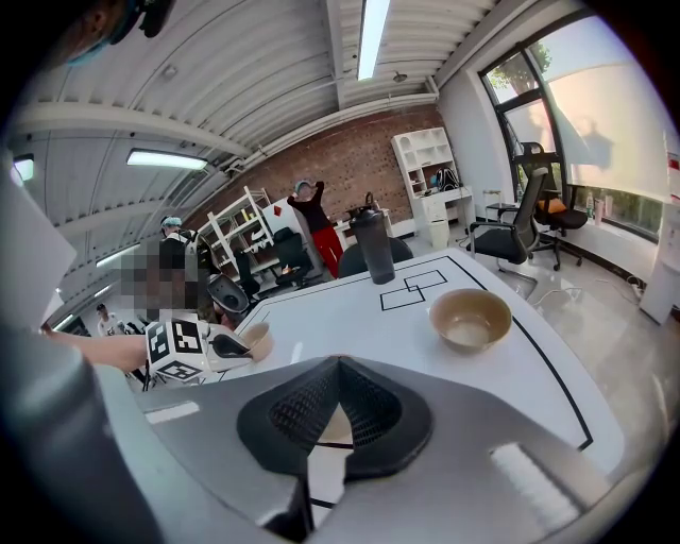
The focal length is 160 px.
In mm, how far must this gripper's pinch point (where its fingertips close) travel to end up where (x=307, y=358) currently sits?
233

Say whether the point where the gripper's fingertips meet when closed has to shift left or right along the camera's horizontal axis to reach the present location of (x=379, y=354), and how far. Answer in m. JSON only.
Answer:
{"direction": "right", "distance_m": 0.075}

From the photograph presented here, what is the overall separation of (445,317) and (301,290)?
501 millimetres

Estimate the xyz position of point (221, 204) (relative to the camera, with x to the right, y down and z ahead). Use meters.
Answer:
(-2.673, -1.613, 2.998)

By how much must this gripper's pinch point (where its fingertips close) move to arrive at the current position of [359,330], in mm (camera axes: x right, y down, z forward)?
(48, 61, 213)

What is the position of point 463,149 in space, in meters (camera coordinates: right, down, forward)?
(2.207, -2.248, 1.989)

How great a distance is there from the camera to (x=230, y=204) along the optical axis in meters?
2.998

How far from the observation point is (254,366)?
0.327 m

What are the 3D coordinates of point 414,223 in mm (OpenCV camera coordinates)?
(1489, -1028, 2934)

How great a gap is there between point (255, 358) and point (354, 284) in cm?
34.1

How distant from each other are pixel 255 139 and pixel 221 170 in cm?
84.6

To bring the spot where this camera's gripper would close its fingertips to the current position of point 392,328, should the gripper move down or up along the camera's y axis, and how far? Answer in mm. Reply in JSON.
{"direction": "down", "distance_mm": 48}

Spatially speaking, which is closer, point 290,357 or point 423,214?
point 290,357

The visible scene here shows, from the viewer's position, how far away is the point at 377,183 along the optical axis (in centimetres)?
274.7

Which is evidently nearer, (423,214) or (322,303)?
(322,303)

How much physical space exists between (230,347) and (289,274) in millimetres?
1998

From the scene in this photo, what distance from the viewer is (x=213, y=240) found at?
9.892 feet

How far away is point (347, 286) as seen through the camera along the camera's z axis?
1.669ft

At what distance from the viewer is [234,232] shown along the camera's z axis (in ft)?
8.487

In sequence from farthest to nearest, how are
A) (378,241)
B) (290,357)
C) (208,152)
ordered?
(208,152), (378,241), (290,357)

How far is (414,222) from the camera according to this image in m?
2.915

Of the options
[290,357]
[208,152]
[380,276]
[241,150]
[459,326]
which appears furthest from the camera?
[241,150]

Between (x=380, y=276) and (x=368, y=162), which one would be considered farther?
(x=368, y=162)

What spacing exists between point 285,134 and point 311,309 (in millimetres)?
3653

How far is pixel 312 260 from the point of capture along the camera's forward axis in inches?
107.76

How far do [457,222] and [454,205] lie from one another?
0.358 m

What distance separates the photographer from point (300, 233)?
252.2cm
